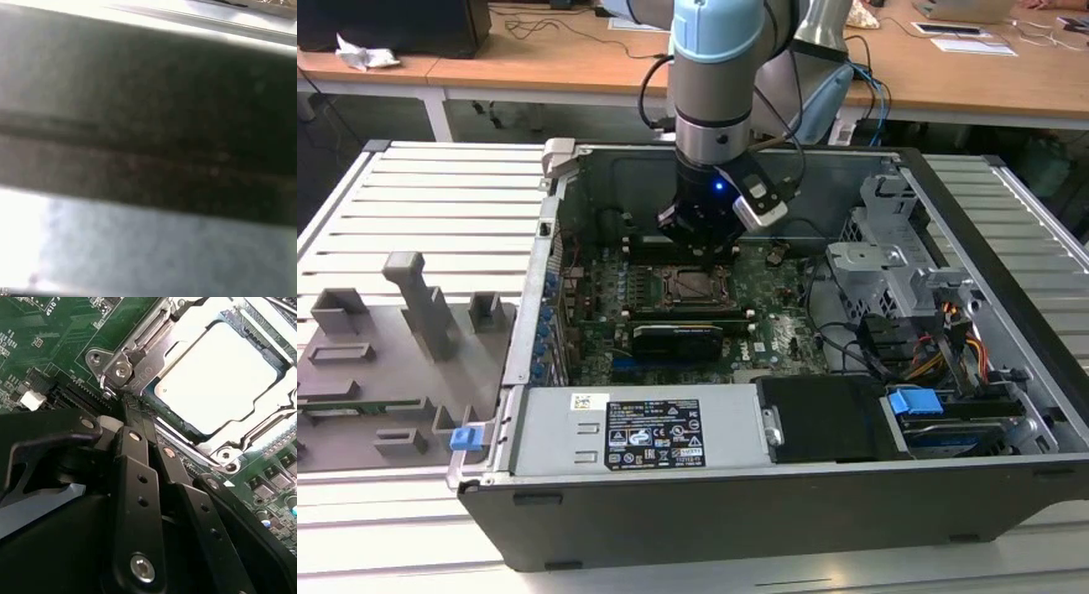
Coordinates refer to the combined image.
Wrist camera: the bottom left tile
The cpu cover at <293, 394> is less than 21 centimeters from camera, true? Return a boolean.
true
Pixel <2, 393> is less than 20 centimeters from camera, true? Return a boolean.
true
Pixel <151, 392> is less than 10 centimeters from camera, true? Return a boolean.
false
